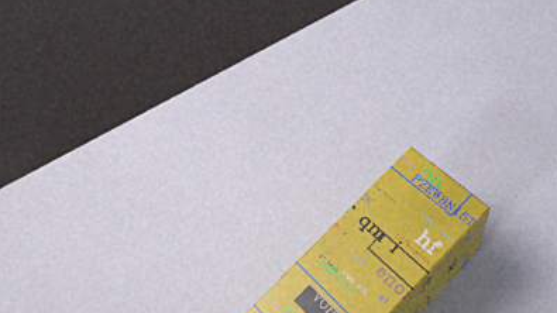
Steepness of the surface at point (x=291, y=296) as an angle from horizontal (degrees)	0
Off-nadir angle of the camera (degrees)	28
